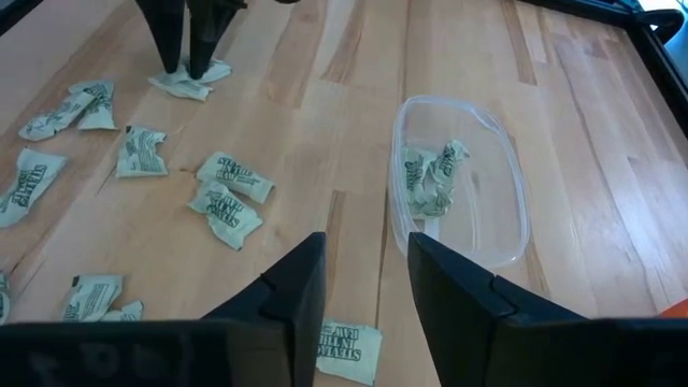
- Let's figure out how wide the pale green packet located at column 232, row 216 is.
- 2.7 centimetres
